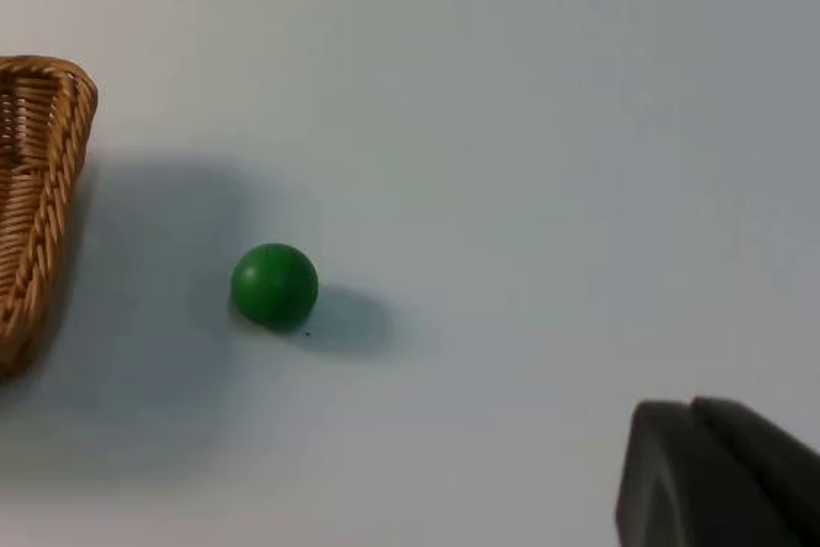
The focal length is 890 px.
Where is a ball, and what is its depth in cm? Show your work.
Location: (275, 285)
Opposite edges: (235, 266), (313, 305)
Size in the image = √((313 − 235)² + (305 − 266)²) = 87 px
Actual size ≈ 4.3 cm
Depth = focal length × actual size / size in the image = 890 × 4.3 / 87 = 44.0 cm
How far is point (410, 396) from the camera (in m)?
0.433
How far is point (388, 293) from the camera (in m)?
0.473
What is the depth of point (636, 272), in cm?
48.4
